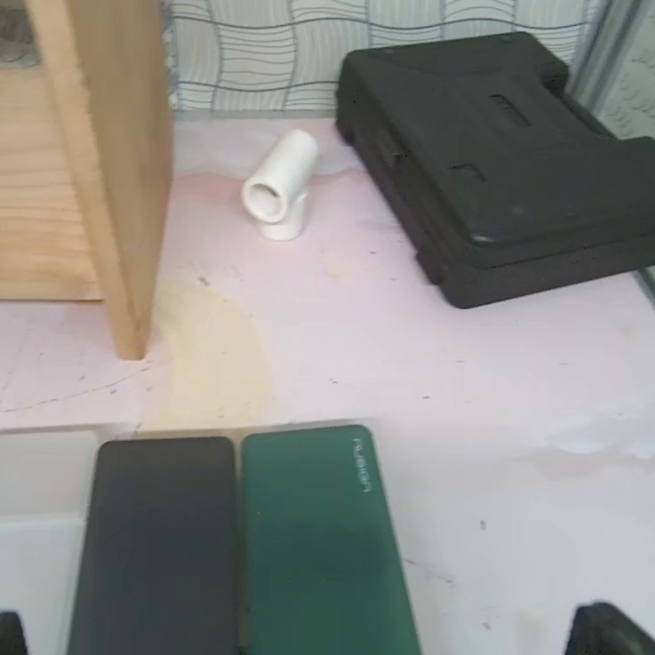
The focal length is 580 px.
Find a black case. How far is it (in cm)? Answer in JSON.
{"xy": [162, 609], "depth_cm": 24.0}
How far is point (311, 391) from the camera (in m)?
0.346
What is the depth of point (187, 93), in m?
0.548
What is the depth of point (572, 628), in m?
0.091
